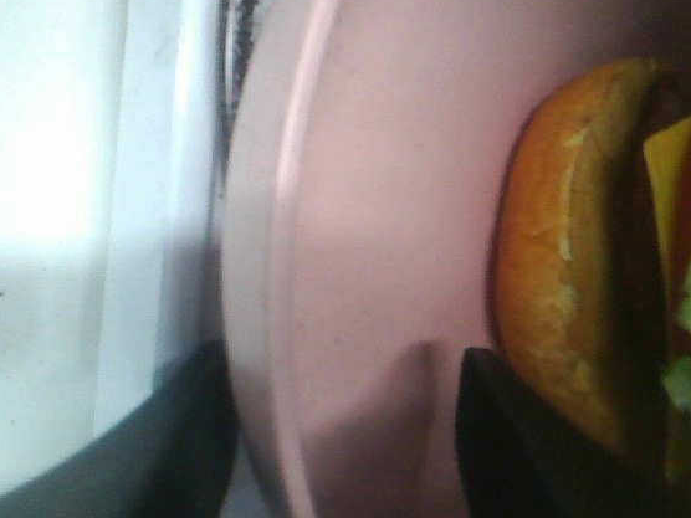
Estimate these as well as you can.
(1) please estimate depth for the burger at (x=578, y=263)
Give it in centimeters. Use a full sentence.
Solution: The estimated depth of the burger at (x=578, y=263) from the camera is 15.4 cm.
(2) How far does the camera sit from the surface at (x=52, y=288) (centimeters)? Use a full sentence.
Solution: The image puts the surface at (x=52, y=288) at a depth of 14.0 cm.
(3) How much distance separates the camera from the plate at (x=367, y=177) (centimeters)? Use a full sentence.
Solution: The camera's distance to the plate at (x=367, y=177) comes out to 12.8 cm.
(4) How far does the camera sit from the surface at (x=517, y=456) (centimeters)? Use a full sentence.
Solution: The camera depth at the surface at (x=517, y=456) is 9.1 cm.
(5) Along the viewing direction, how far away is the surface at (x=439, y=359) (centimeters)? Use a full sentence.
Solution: The camera is separated from the surface at (x=439, y=359) by 15.4 cm.
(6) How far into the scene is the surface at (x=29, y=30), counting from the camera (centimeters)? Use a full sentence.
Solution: The distance between the lens and the surface at (x=29, y=30) is 13.1 cm.
